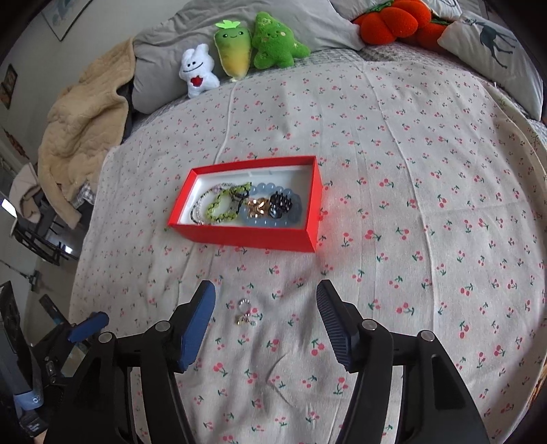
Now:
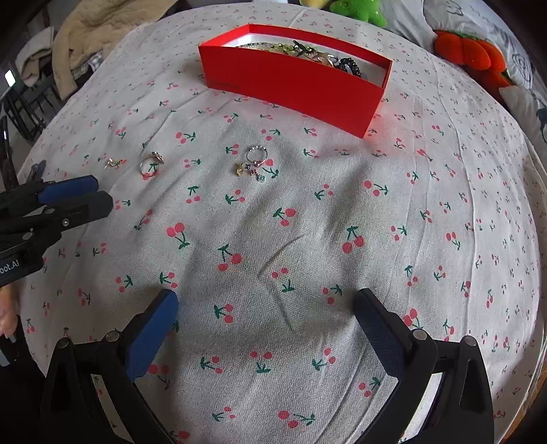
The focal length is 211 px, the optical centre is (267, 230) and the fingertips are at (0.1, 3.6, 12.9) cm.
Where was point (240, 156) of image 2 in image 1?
[236, 309]
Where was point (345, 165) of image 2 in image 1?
[302, 296]
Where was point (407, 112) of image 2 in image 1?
[352, 185]
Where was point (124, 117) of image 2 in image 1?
[148, 289]
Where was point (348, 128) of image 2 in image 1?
[301, 249]
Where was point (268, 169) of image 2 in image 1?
[256, 315]
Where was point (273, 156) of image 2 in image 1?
[255, 304]
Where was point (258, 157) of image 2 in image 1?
[247, 309]
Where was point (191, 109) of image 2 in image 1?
[191, 276]
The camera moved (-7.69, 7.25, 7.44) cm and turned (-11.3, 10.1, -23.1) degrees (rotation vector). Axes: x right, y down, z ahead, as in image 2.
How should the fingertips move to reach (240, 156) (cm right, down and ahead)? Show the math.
Same point in image 1: (236, 309)
Lens distortion: too large to triangulate
Depth by eye ≈ 14.9 cm
Right of the camera ≈ -2.0 cm
Down from the camera ≈ -5.6 cm
From the fingertips = (right, down, depth) - fingertips = (-2.0, -5.6, 14.9) - (0.1, 3.6, 12.9) = (-2.1, -9.2, 2.0) cm
Between the fingers? no
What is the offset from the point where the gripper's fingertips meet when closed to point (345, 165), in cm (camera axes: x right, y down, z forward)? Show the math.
Same point in image 1: (302, 296)
Lens distortion: small
Corrected for the turn = (302, 296) rotated by (11.3, -10.1, 23.1) degrees = (245, 254)
Disparity in x = 245 - 345 = -100 px
Pixels from centre = 245 - 267 = -22 px
Depth = (focal length × move right - pixels from centre × move ahead) / disparity = (211 × (-7.69) - (-22) × 7.44) / (-100) = (-1622.59 - (-163.68)) / (-100) = -1458.91 / (-100) = 14.6 cm
Right of the camera ≈ 5.8 cm
Down from the camera ≈ -4.9 cm
From the fingertips = (right, down, depth) - fingertips = (5.8, -4.9, 14.6) - (0.1, 3.6, 12.9) = (5.7, -8.5, 1.7) cm
Between the fingers? no
